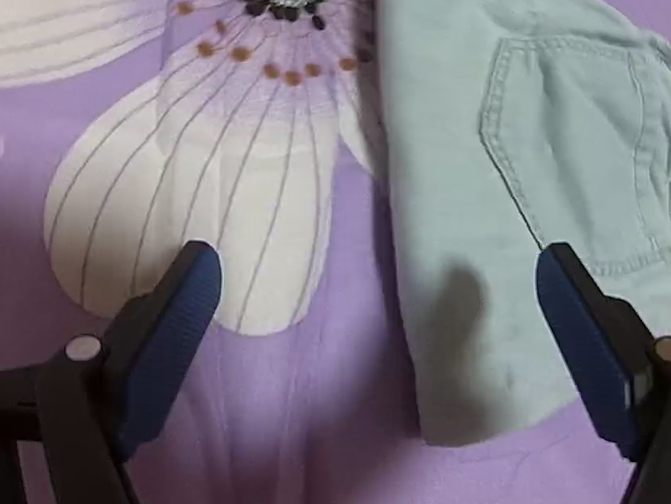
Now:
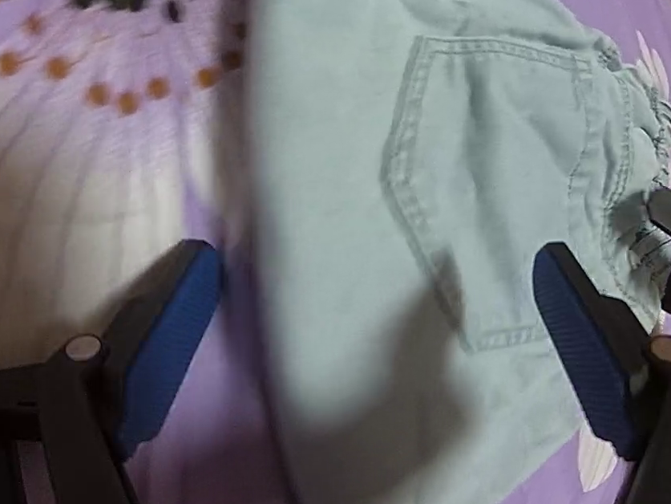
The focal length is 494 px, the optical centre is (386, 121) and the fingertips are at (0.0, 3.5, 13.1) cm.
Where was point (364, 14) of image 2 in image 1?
[457, 21]
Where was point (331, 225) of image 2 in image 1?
[443, 158]
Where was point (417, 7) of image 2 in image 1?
[497, 16]
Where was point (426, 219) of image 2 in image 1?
[511, 162]
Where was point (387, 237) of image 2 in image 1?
[485, 171]
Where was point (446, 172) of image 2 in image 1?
[527, 134]
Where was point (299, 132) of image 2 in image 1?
[414, 97]
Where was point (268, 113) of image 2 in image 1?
[398, 82]
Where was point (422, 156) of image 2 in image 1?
[507, 120]
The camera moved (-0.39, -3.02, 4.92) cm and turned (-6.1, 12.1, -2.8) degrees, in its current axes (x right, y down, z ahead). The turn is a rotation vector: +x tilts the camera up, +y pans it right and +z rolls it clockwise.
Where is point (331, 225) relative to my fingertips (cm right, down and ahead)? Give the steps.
Same point in image 1: (443, 158)
Lens distortion: small
With the camera's turn undone = (443, 158) rotated by (6.1, -12.1, 2.8) degrees = (338, 105)
Parallax in y = 105 - 225 = -120 px
Pixels from centre = 105 - 121 = -16 px
Depth = (focal length × move down - pixels from centre × move ahead) / parallax = (494 × (-3.02) - (-16) × 4.92) / (-120) = (-1491.88 - (-78.72)) / (-120) = -1413.16 / (-120) = 11.8 cm
Right of the camera = (x - centre x) × depth / focal length = (331 - 386) × 11.8 / 494 = -1.3 cm
Down from the camera = (y - centre y) × depth / focal length = (225 - 121) × 11.8 / 494 = 2.5 cm
From the fingertips = (right, down, depth) - fingertips = (-1.3, 2.5, 11.8) - (0.0, 3.5, 13.1) = (-1.3, -1.0, -1.3) cm
Between the fingers? maybe
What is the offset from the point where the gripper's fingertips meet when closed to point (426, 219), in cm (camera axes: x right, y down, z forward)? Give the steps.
Same point in image 1: (511, 162)
Lens distortion: small
With the camera's turn undone = (511, 162) rotated by (6.1, -12.1, 2.8) degrees = (403, 112)
Parallax in y = 112 - 219 = -107 px
Pixels from centre = 112 - 121 = -9 px
Depth = (focal length × move down - pixels from centre × move ahead) / parallax = (494 × (-3.02) - (-9) × 4.92) / (-107) = (-1491.88 - (-44.28)) / (-107) = -1447.6 / (-107) = 13.5 cm
Right of the camera = (x - centre x) × depth / focal length = (426 - 386) × 13.5 / 494 = 1.1 cm
Down from the camera = (y - centre y) × depth / focal length = (219 - 121) × 13.5 / 494 = 2.7 cm
From the fingertips = (right, down, depth) - fingertips = (1.1, 2.7, 13.5) - (0.0, 3.5, 13.1) = (1.1, -0.8, 0.4) cm
Between the fingers? maybe
